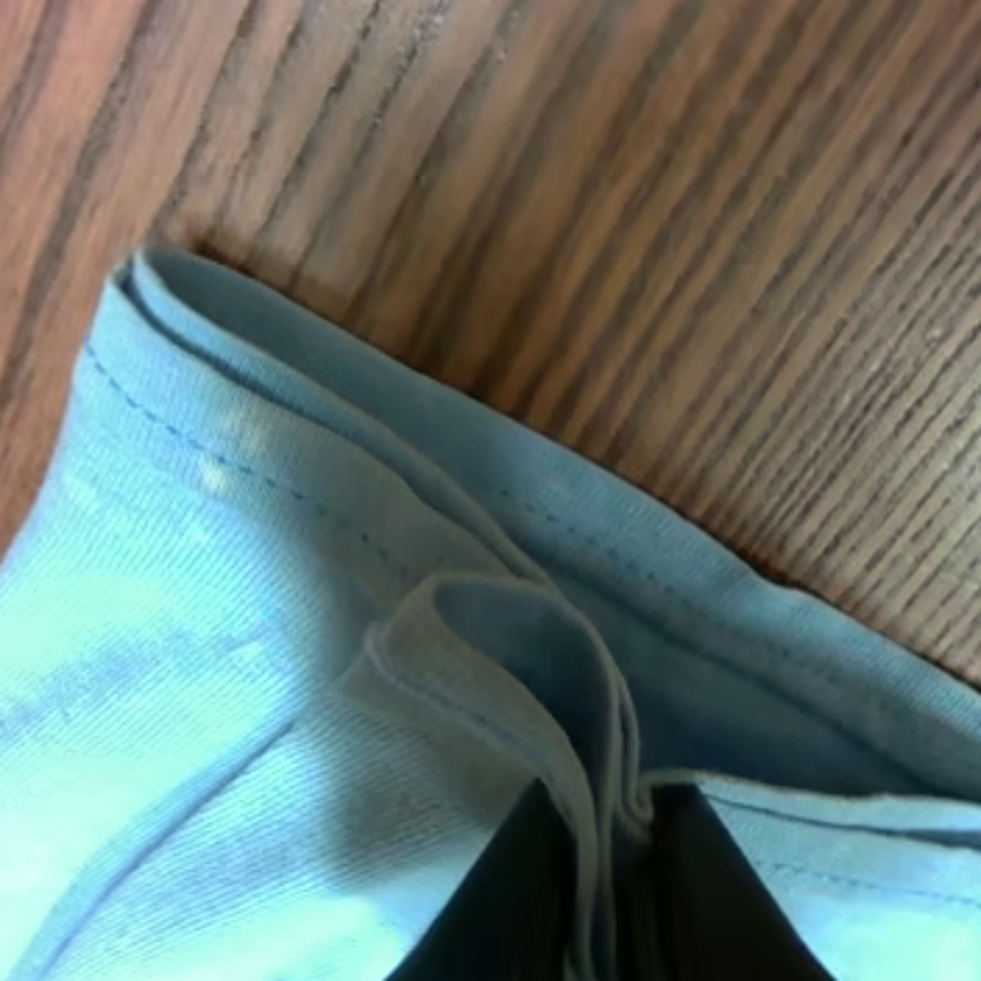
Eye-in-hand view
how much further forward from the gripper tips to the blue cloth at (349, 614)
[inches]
1.0

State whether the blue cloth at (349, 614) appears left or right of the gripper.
left

